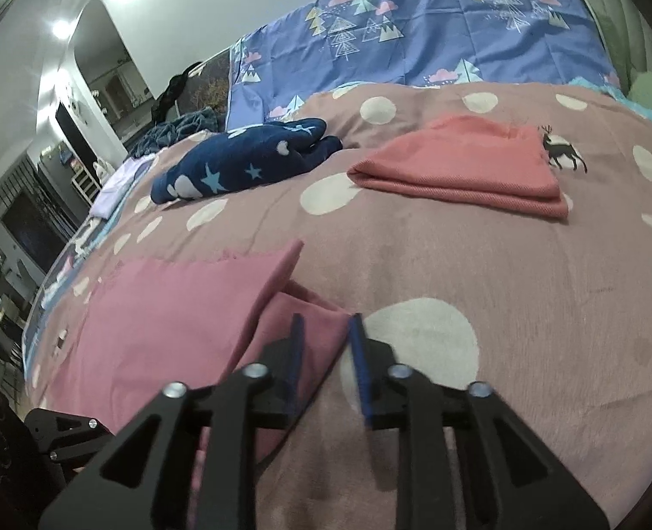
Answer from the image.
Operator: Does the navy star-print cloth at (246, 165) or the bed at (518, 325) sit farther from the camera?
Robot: The navy star-print cloth.
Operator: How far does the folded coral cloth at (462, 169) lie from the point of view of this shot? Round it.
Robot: 0.19 metres.
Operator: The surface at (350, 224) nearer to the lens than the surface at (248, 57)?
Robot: Yes.
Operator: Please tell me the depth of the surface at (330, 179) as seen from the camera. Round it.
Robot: 0.27 metres.
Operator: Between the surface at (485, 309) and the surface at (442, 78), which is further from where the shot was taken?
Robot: The surface at (442, 78).
